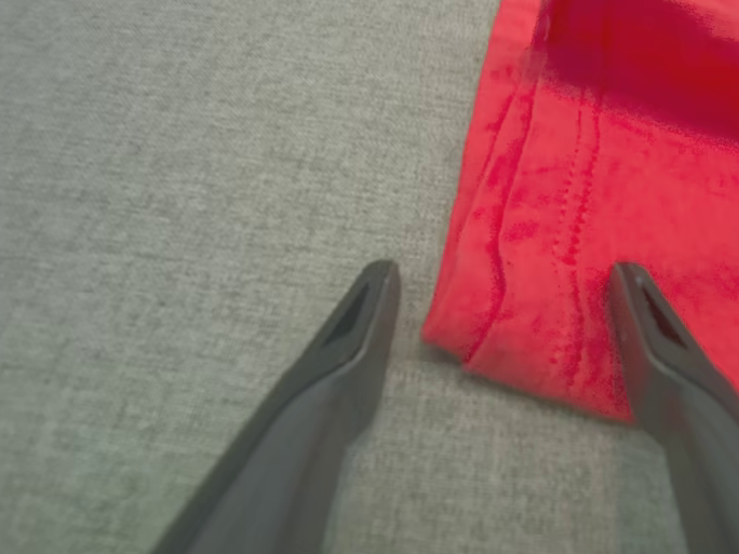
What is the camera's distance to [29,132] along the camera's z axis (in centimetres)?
13.4

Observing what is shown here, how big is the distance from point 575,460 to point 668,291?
1.50 inches

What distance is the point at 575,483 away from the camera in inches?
3.35

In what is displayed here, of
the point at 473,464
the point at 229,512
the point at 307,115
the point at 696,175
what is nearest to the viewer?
the point at 229,512

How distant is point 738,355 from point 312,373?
0.076 metres

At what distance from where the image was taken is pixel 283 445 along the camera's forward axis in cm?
7.4

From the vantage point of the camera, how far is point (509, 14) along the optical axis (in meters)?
0.144

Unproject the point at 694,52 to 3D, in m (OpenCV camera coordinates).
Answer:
(0.075, -0.053, 0.108)

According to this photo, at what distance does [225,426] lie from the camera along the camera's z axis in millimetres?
96

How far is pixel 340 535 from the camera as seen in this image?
0.282 feet

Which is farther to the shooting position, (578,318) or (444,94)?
(444,94)

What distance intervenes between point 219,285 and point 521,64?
90 mm

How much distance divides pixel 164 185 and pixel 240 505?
0.252 ft

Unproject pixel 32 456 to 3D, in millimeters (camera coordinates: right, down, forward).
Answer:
(-53, 28, 96)

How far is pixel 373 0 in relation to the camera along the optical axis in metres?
0.159

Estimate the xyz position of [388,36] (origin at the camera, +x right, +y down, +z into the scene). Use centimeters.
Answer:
(0.5, -6.9, 14.9)

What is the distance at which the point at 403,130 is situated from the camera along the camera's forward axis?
0.128 metres

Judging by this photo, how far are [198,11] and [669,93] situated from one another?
5.17 inches

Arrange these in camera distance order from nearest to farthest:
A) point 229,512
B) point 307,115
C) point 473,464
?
point 229,512 → point 473,464 → point 307,115

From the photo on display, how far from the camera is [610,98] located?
119mm

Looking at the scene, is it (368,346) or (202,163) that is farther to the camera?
(202,163)

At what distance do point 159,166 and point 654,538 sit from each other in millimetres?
122

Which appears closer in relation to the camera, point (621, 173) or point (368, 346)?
point (368, 346)
